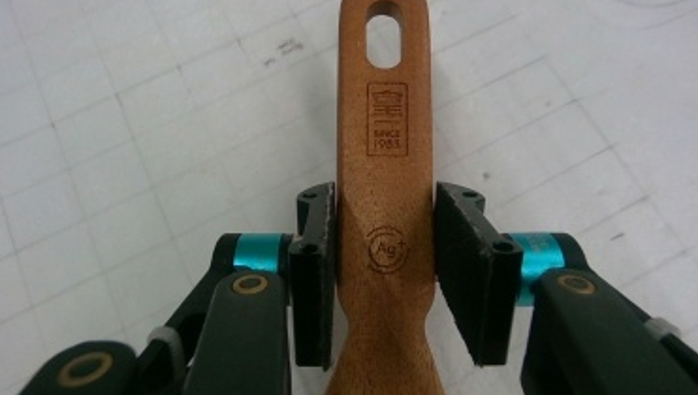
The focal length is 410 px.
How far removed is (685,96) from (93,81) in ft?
0.691

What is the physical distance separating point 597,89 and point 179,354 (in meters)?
0.153

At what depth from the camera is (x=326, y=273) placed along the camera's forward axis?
7.1 cm

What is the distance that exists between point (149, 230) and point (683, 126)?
7.18 inches

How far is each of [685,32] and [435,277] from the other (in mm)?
143

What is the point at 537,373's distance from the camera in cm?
6.7

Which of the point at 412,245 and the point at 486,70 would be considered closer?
the point at 412,245

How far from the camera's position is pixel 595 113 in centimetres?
14.1

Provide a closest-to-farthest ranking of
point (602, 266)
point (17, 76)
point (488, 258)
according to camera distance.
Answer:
point (488, 258) < point (602, 266) < point (17, 76)

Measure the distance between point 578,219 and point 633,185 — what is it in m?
0.023

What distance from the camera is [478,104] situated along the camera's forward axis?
0.143 meters

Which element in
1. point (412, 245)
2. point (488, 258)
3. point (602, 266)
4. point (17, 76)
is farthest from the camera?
point (17, 76)

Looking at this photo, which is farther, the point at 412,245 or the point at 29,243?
the point at 29,243

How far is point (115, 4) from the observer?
0.516ft

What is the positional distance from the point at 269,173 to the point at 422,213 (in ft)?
0.210

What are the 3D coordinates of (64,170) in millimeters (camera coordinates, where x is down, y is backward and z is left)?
(-9, -138, 97)

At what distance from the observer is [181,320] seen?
0.068 meters

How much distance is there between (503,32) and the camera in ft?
0.496

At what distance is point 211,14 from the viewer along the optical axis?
0.155m

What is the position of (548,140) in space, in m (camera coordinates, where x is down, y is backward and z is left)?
(-0.019, -0.139, -0.067)

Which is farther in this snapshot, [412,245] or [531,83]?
[531,83]

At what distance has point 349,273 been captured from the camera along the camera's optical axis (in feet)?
0.290

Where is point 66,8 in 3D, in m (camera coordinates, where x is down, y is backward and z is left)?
(-0.074, -0.157, 0.110)
